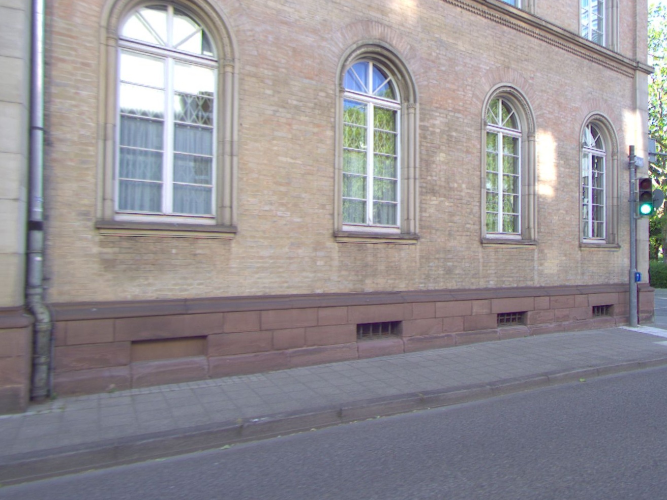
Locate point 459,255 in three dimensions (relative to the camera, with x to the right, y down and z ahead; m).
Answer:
(2.18, 0.09, 8.49)

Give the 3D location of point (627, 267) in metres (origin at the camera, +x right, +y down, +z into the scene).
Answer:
(6.66, 0.38, 10.72)

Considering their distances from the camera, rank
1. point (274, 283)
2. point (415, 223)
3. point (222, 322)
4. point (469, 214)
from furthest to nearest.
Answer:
1. point (469, 214)
2. point (415, 223)
3. point (274, 283)
4. point (222, 322)

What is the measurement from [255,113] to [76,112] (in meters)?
2.02

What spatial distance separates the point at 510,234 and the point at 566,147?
2.36 meters

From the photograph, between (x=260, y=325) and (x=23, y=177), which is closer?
(x=23, y=177)

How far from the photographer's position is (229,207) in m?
6.49

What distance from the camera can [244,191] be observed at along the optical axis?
21.6 ft

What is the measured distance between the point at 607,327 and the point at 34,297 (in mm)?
9839

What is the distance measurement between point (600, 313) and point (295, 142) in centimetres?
780

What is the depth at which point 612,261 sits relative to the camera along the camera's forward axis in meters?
10.9

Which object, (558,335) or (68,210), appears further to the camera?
(558,335)

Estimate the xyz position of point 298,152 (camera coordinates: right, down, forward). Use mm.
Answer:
(-472, -1294, 6992)

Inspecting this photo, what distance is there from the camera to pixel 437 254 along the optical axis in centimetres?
822

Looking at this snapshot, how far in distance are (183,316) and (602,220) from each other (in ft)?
31.2

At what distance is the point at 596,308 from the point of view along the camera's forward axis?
1075cm

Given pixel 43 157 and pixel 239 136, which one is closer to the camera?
pixel 43 157

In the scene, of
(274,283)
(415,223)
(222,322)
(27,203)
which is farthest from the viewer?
(415,223)

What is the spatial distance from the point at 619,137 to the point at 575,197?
226 centimetres

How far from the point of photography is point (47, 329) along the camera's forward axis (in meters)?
5.41

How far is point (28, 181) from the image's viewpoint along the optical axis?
5.35 m

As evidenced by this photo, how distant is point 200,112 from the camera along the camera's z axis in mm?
6836

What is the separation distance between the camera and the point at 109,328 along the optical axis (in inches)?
226
